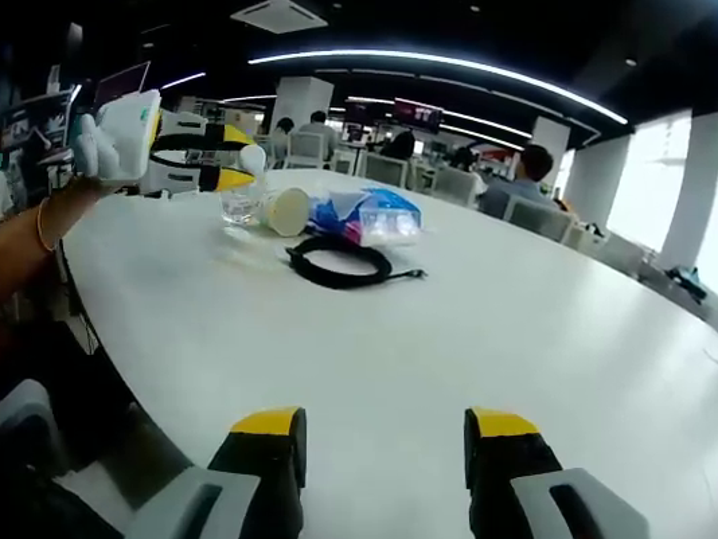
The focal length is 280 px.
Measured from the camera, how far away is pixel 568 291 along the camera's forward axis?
0.47m

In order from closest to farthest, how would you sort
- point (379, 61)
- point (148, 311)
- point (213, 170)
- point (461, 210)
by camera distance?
point (148, 311) → point (213, 170) → point (461, 210) → point (379, 61)

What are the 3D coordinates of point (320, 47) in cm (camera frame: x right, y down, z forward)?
(-74.8, -390.7, 385.9)

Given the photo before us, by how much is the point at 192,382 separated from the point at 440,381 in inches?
7.30

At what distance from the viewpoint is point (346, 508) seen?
4.19 inches

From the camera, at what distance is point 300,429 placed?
0.09 metres

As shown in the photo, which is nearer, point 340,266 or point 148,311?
point 148,311

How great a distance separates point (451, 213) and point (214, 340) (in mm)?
856

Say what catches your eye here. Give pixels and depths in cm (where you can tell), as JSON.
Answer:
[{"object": "cable", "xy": [343, 261]}, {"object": "bottle", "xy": [244, 199]}, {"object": "packet", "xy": [374, 215], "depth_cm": 36.5}, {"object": "desk", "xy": [569, 360], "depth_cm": 25.3}]

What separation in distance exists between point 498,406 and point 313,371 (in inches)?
5.76

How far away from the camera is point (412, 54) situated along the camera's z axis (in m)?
3.46

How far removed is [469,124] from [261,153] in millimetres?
6070

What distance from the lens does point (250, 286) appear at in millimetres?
283

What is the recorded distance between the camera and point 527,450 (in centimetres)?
6.3

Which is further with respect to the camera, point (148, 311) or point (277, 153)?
point (277, 153)

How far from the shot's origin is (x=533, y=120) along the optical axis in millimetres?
4513

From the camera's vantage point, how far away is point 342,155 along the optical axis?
3.92 meters

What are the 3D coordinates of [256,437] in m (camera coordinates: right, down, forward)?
(-0.035, 0.055, 0.079)
